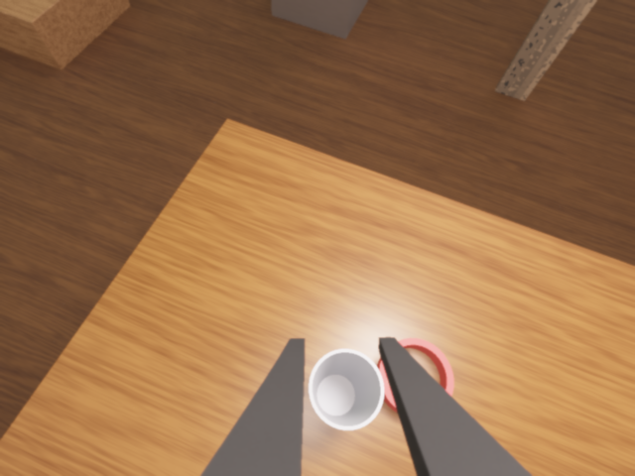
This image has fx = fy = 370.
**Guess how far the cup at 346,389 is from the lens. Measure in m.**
0.469

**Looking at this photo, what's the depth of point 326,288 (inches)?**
20.9

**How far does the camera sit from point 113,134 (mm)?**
1630

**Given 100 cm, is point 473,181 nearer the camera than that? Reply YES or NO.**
NO.

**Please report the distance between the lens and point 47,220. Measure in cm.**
142.7

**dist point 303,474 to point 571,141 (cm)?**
197.3

